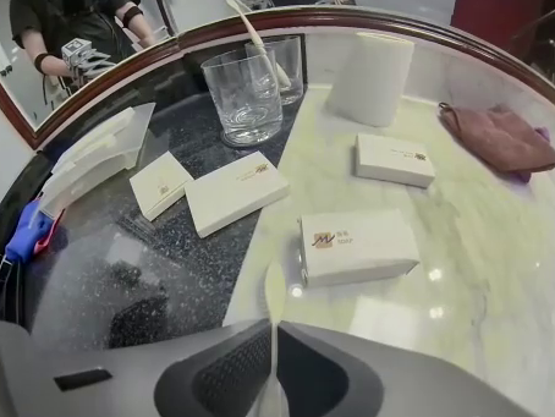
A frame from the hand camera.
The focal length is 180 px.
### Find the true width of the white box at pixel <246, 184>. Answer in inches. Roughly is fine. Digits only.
3

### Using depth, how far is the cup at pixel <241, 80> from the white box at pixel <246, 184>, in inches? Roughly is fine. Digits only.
4

